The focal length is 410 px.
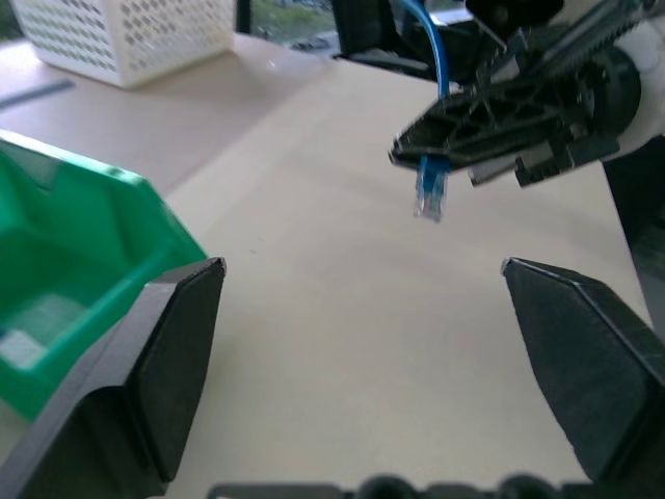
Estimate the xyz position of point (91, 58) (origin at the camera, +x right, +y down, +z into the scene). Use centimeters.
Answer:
(-30.9, -24.8, 51.9)

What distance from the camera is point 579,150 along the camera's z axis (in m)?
0.185

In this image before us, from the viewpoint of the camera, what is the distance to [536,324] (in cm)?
9.2

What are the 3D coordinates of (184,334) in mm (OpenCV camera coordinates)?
(-28, 15, 76)

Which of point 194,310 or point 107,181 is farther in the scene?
point 107,181

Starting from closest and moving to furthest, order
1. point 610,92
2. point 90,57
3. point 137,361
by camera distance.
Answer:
point 137,361 → point 610,92 → point 90,57

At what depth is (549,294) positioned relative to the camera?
87 millimetres

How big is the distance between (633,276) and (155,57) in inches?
23.64

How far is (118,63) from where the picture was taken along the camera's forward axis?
503 mm

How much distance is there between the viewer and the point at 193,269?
0.092 m

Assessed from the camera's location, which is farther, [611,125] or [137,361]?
[611,125]

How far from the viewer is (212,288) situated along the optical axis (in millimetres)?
96

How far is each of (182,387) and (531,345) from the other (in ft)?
0.248

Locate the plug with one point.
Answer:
(429, 193)

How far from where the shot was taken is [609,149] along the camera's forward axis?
188mm

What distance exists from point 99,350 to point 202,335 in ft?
0.080

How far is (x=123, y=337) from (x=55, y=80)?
637mm

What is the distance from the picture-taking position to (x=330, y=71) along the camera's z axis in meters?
0.676
